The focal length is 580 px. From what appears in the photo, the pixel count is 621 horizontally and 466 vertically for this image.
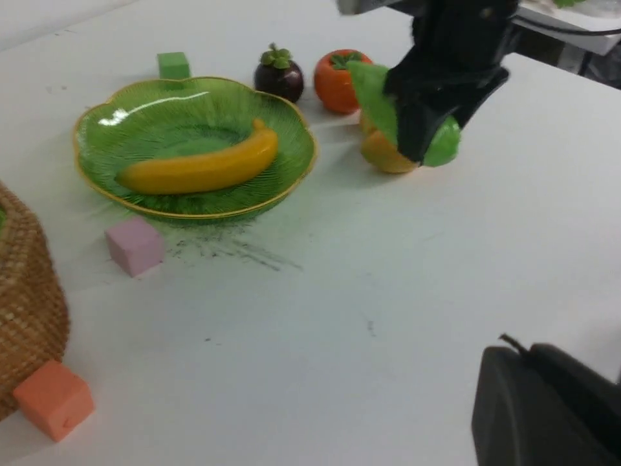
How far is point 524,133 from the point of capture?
73.2cm

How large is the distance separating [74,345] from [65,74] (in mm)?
431

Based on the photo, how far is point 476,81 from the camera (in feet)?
1.524

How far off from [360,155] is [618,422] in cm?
59.1

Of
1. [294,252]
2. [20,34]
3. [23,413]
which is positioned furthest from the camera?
[20,34]

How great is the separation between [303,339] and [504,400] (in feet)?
1.254

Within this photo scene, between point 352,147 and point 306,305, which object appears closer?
point 306,305

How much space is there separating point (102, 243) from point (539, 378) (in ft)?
1.581

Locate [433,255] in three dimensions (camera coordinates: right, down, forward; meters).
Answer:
(0.116, 0.021, 0.556)

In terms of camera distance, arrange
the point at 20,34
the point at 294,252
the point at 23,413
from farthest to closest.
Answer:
the point at 20,34, the point at 294,252, the point at 23,413

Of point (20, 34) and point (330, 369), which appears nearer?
point (330, 369)

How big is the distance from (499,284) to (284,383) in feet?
0.726

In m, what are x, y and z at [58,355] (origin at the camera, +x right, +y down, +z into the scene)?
(-0.185, 0.090, 0.424)

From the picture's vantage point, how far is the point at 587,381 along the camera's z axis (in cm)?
10.1

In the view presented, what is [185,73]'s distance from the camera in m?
0.708

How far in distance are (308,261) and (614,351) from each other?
10.44 inches

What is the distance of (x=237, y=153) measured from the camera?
0.577 m

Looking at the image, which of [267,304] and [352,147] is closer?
[267,304]

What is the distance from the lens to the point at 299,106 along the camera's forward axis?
2.425ft

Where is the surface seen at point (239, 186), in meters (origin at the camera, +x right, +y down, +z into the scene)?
(-0.072, -0.048, 0.590)

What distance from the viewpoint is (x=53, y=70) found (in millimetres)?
744

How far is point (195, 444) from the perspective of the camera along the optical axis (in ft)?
1.326

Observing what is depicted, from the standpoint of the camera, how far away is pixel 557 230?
59.6cm
